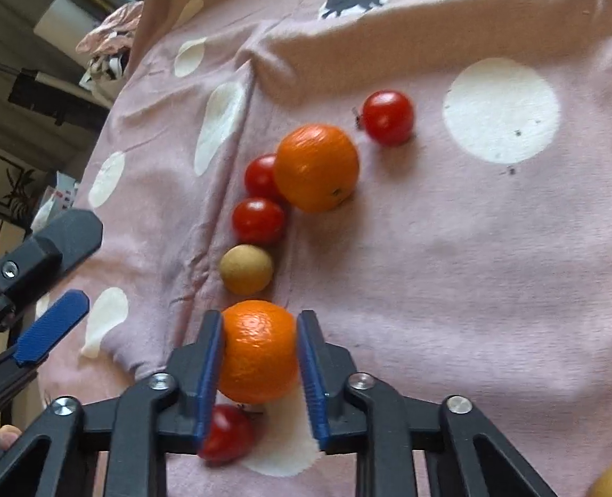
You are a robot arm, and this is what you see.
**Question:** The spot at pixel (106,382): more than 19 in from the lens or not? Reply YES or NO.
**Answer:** NO.

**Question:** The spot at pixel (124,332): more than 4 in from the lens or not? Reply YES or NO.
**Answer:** YES.

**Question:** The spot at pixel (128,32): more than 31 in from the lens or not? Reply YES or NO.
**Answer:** NO.

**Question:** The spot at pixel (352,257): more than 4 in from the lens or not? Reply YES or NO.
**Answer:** YES.

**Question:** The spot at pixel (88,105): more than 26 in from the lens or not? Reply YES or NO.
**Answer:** YES.

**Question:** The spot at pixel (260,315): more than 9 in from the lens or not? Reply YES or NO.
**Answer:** NO.

